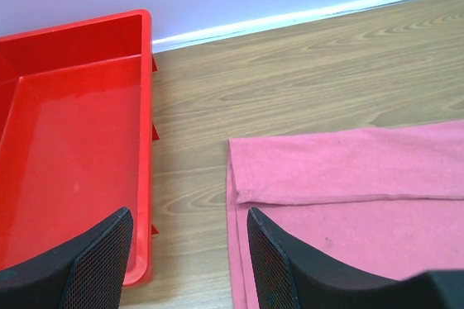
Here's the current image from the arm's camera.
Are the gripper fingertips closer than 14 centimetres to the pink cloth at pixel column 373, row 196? No.
